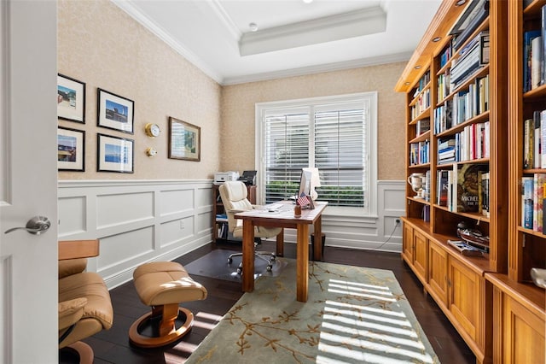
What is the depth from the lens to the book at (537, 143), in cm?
114.7
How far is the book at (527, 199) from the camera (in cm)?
118.4
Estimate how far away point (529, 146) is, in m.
1.190
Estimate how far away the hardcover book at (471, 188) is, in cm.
185.3
